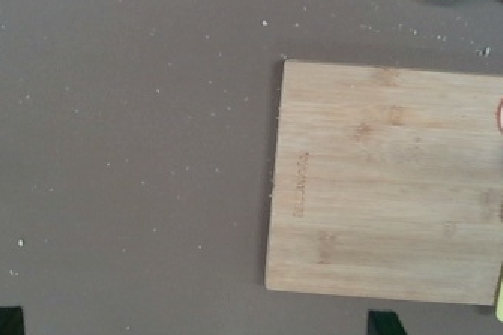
Moving straight along its axis, the tool tip reaches the level of the wooden cutting board @ [397, 164] after 39.6 cm.
In the photo, the wooden cutting board @ [397, 164] is found to the right of the gripper.
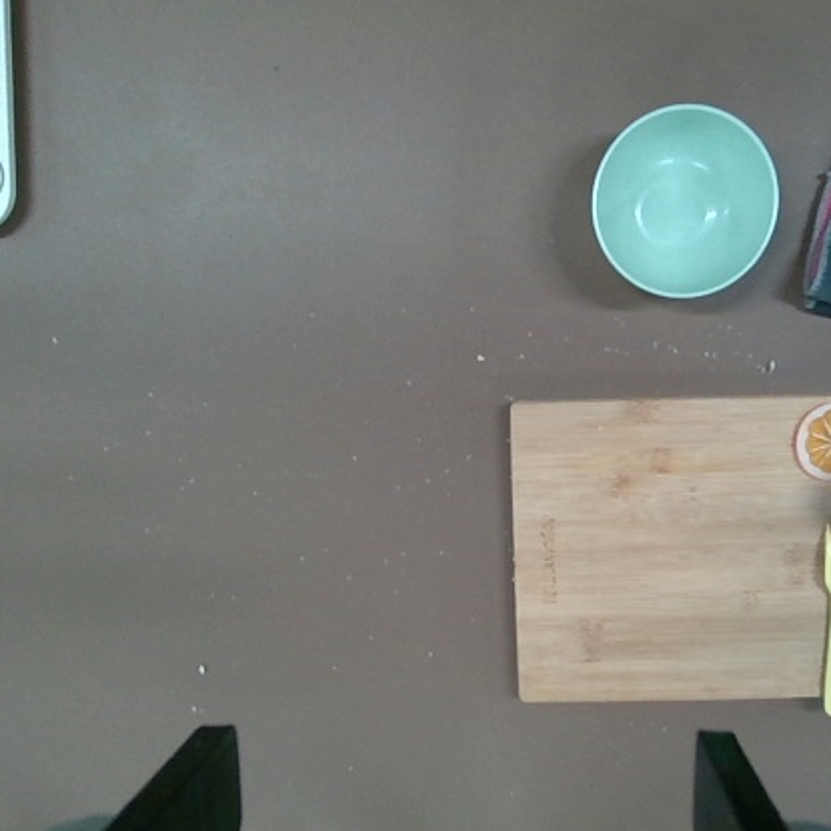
Moving straight along its axis, the tool tip reaches the level of the wooden cutting board @ [669, 519] after 41.2 cm.
In the photo, the wooden cutting board @ [669, 519] is found to the right of the gripper.
